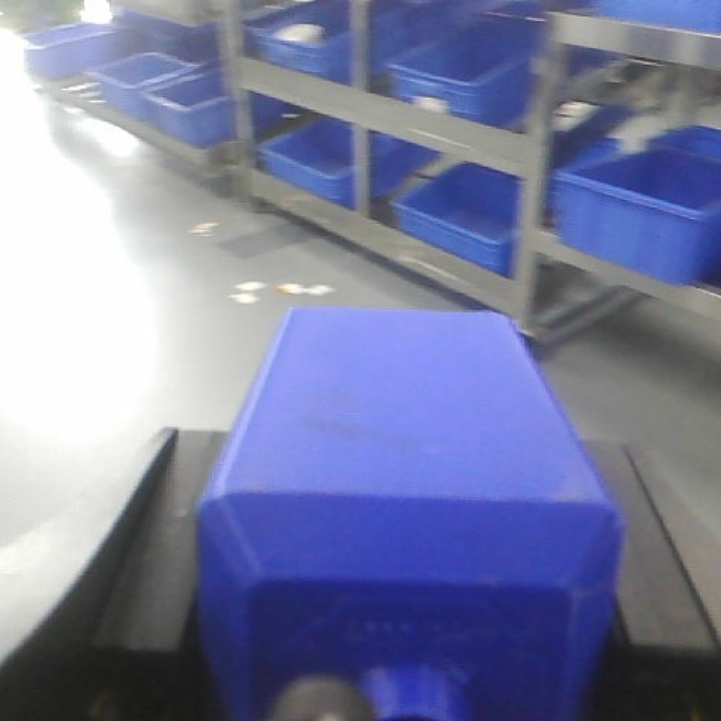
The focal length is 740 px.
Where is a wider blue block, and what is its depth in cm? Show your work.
Pixel: (410, 526)
Edge pixels: (200, 514), (618, 514)
Size in pixels = 618 − 200 = 418 px
True size ≈ 4.2 cm
Distance = focal length × true size ÷ size in pixels = 740 × 4.2 ÷ 418 = 7.4 cm
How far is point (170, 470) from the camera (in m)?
0.10
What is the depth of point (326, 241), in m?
2.72
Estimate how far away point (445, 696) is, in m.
0.07
